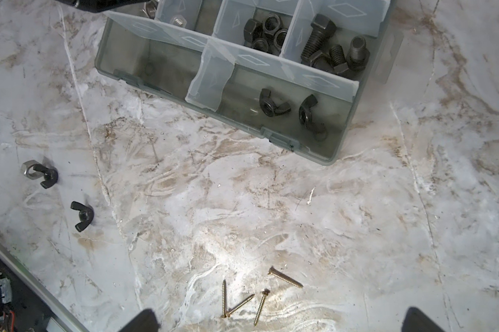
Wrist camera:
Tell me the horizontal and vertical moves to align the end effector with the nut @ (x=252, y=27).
2.7 centimeters left / 10.1 centimeters up
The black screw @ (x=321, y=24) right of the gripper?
yep
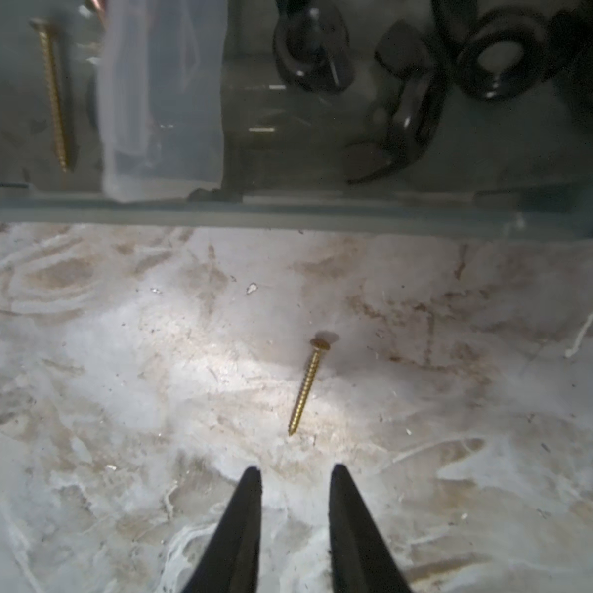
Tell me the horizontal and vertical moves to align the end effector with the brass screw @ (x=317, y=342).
0.9 centimeters right / 1.9 centimeters up
